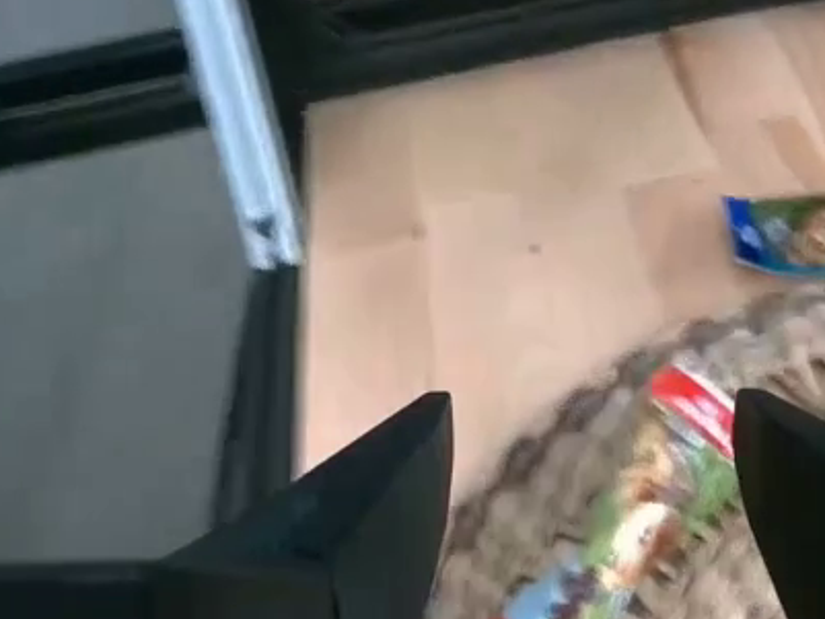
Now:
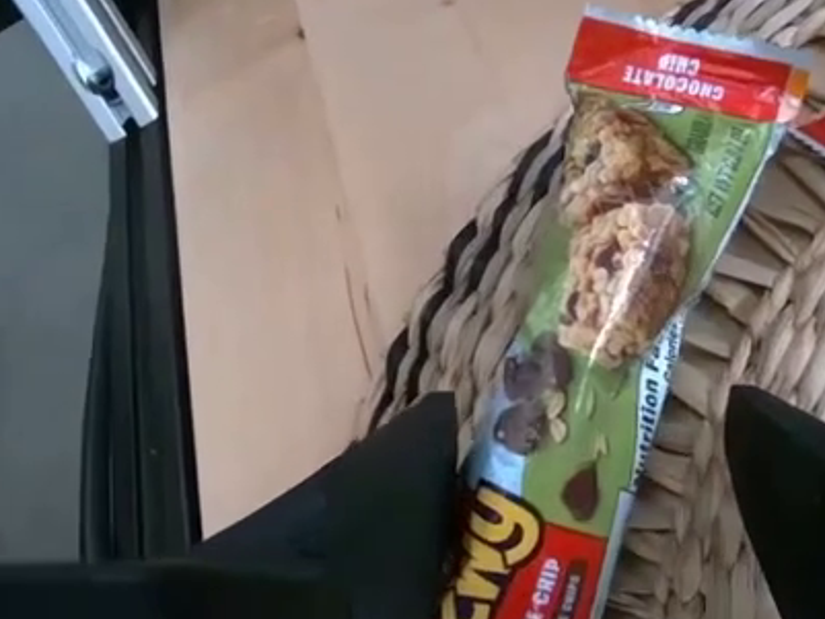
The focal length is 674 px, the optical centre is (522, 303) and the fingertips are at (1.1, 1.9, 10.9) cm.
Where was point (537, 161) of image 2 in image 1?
[579, 404]
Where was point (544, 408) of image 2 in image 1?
[578, 612]
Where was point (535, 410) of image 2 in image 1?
[574, 611]
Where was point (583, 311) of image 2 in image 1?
[620, 565]
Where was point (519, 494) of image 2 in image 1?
out of view
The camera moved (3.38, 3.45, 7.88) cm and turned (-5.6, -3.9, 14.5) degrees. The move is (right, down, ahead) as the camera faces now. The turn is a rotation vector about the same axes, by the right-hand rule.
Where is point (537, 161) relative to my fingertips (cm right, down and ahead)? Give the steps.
Same point in image 1: (579, 404)
Lens distortion: small
With the camera's turn undone = (579, 404) rotated by (5.6, 3.9, -14.5) degrees = (640, 315)
Parallax in y = 315 - 161 = 154 px
Pixels from centre = 315 - 303 = 12 px
Depth = (focal length · move down - pixels from centre · move ahead) / parallax = (674 · 3.45 - 12 · 7.88) / 154 = (2325.3 - 94.56) / 154 = 2230.74 / 154 = 14.5 cm
Right of the camera = (x - centre x) · depth / focal length = (537 - 522) · 14.5 / 674 = 0.3 cm
Down from the camera = (y - centre y) · depth / focal length = (161 - 303) · 14.5 / 674 = -3.1 cm
Offset = (right, down, depth) - fingertips = (0.3, -3.1, 14.5) - (1.1, 1.9, 10.9) = (-0.8, -5.0, 3.6) cm
Would closing now pinch that exact spot? no
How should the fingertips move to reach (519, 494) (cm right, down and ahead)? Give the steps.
Same point in image 1: out of view, so can't triangulate
Depth ≈ 9.2 cm
Right of the camera = (x - centre x) · depth / focal length = (519 - 522) · 9.2 / 674 = 0.0 cm
Down from the camera = (y - centre y) · depth / focal length = (494 - 303) · 9.2 / 674 = 2.6 cm
Offset = (right, down, depth) - fingertips = (0.0, 2.6, 9.2) - (1.1, 1.9, 10.9) = (-1.1, 0.7, -1.7) cm
Would closing now pinch that exact spot? yes
